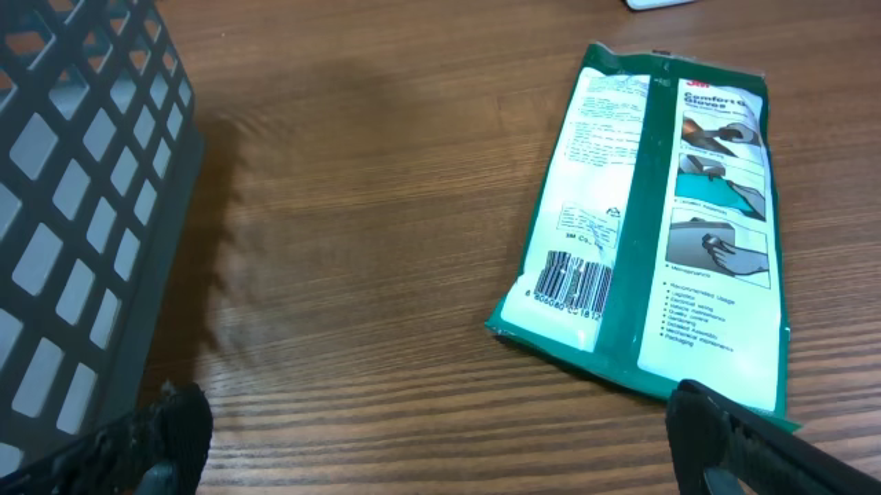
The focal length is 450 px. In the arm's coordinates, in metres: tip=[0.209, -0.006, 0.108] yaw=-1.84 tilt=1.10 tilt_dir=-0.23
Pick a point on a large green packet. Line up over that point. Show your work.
Large green packet: at (643, 297)
Spot straight below the gripper: below the picture
Gap right in the picture ≈ 0.094 m
Gap up in the picture ≈ 0.087 m
Picture right, in the arm's axes = (cos(yaw), sin(yaw)) = (cos(-1.84), sin(-1.84)) = (-0.266, -0.964)
Picture up, in the arm's axes = (-sin(yaw), cos(yaw)) = (0.964, -0.266)
Move = gap right * picture right + gap up * picture up = 0.094 * (-0.266, -0.964) + 0.087 * (0.964, -0.266) = (0.059, -0.114) m
New position = tip + move = (0.209, -0.006) + (0.059, -0.114) = (0.268, -0.120) m
Distance to move = sqrt(0.059^2 + (-0.114)^2) = 0.128 m
Lined up to begin with (within 0.02 m)? 0.128 >= 0.02, so no
